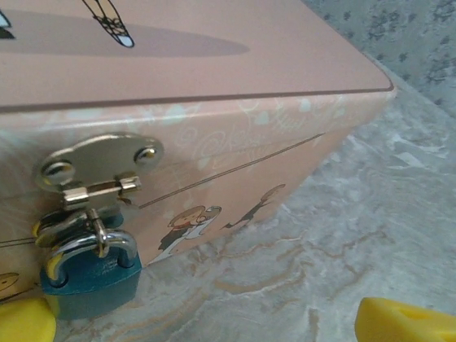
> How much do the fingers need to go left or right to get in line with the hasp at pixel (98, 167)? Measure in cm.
1.9 centimetres to the left, more or less.
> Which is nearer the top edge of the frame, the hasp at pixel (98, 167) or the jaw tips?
The hasp at pixel (98, 167) is closer to the top edge than the jaw tips.
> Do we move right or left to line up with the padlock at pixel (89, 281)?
It's left for the padlock at pixel (89, 281).
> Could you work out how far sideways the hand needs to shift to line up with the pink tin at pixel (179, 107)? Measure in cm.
I'd say 0.5 centimetres to the left.
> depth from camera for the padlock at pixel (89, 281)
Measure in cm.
Around 7.9 centimetres.
